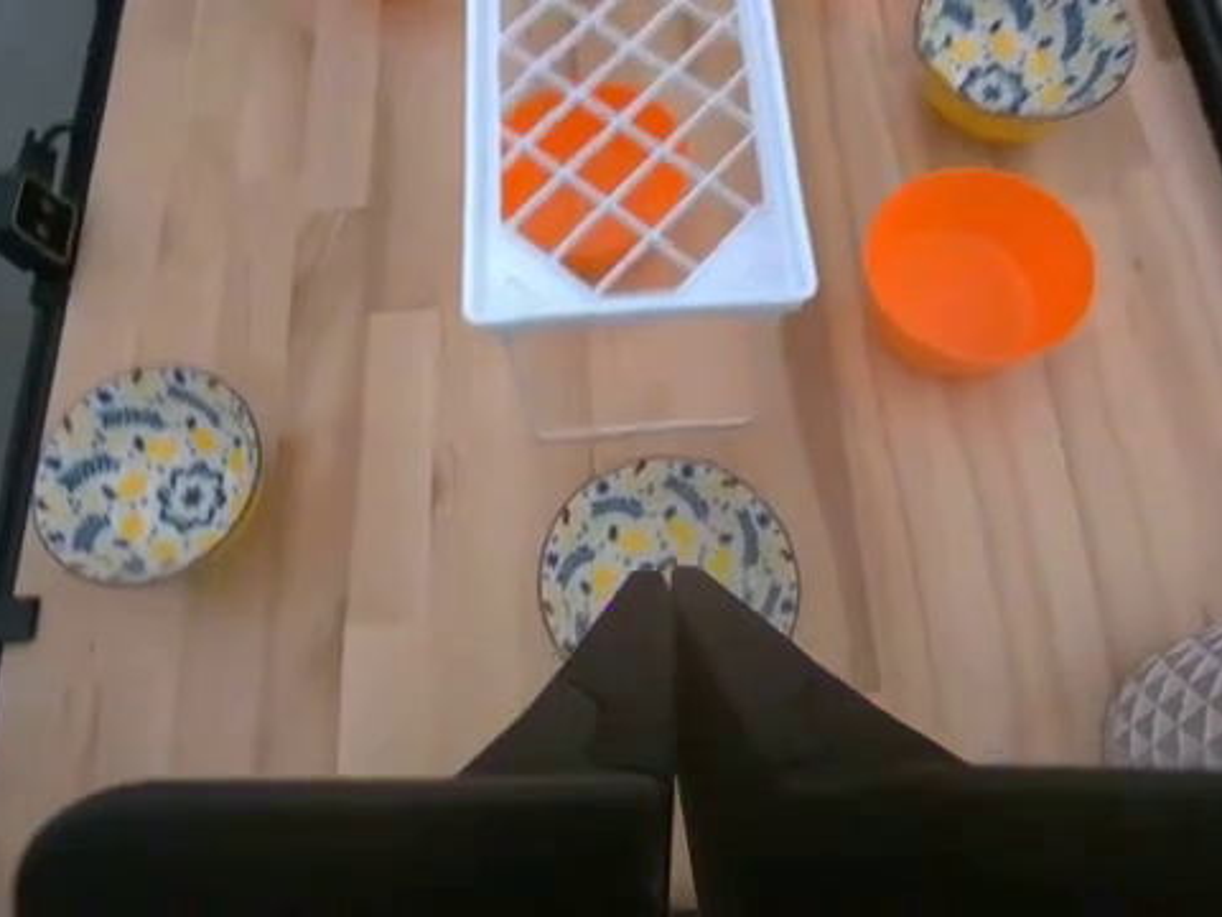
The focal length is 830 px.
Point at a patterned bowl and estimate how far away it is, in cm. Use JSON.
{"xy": [151, 449], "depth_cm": 46.2}
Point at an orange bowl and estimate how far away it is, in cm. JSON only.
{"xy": [978, 253], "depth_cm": 47.5}
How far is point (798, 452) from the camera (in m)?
0.455
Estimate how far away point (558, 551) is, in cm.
39.7
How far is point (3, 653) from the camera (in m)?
0.450
